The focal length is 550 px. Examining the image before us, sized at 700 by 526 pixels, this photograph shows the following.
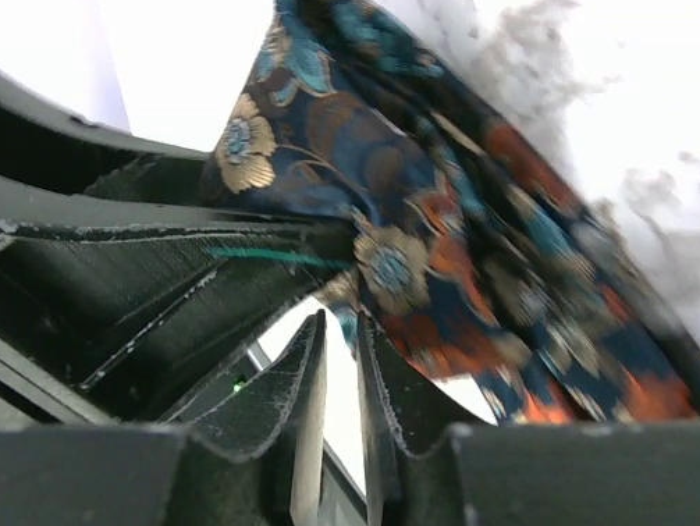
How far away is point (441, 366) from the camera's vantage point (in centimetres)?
13.4

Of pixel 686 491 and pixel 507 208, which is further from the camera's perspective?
pixel 507 208

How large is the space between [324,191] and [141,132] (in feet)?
1.307

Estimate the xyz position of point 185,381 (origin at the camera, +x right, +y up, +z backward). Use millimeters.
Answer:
(-45, -33, -150)

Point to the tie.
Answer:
(462, 235)

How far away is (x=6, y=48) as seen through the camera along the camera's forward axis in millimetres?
464

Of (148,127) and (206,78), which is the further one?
(148,127)

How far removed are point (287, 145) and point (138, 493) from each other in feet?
0.326

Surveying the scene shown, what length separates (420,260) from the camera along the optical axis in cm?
12.8

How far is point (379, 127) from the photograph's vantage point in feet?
0.391

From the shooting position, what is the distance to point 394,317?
0.140 metres

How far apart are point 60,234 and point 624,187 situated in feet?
0.390

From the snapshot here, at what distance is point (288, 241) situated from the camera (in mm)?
141

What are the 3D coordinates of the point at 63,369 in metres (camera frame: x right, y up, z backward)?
(-0.069, -0.026, -0.130)

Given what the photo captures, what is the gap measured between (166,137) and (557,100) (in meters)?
0.349

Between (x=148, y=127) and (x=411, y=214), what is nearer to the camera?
(x=411, y=214)

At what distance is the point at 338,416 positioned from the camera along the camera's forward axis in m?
0.317

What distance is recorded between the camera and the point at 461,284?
123 mm
